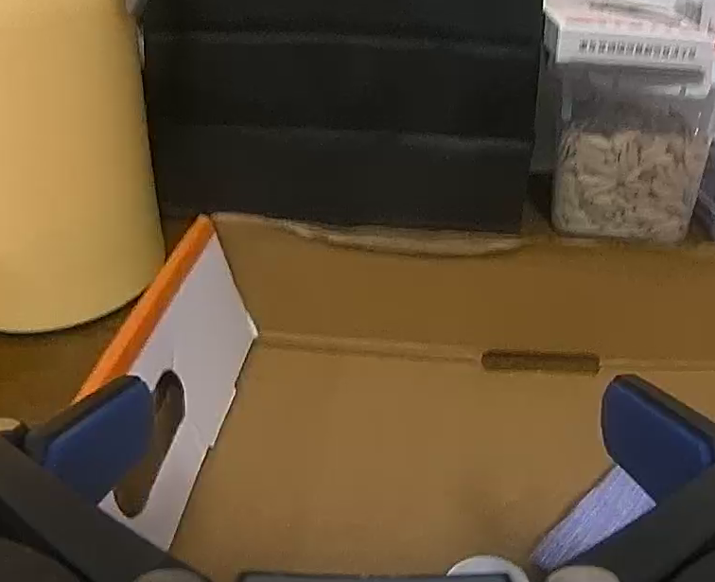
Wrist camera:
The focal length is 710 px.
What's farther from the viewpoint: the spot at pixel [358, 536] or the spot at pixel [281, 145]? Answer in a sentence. That would be the spot at pixel [281, 145].
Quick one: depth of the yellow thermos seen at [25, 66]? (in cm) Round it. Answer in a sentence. It's roughly 29 centimeters from the lens.
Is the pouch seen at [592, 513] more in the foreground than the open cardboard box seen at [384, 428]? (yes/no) Yes.
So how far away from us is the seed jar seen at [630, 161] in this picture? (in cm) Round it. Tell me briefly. Roughly 42 centimeters.
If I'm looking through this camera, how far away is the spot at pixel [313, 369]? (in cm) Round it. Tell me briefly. 34 centimeters.
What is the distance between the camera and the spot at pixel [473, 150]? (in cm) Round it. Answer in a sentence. That's 44 centimeters.
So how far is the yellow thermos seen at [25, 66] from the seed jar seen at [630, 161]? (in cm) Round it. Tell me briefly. Close to 35 centimeters.
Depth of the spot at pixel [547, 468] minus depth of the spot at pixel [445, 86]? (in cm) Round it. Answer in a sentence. My estimate is -13 centimeters.
